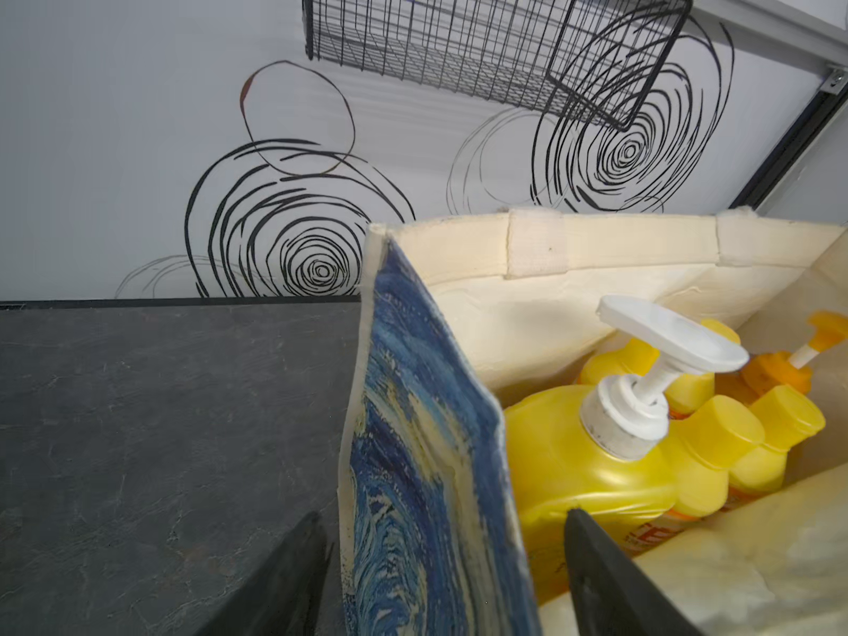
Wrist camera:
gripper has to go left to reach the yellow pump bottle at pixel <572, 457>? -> No
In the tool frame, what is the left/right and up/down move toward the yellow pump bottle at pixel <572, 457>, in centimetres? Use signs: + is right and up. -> [6, -5]
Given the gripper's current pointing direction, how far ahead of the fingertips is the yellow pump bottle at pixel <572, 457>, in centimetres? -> 6
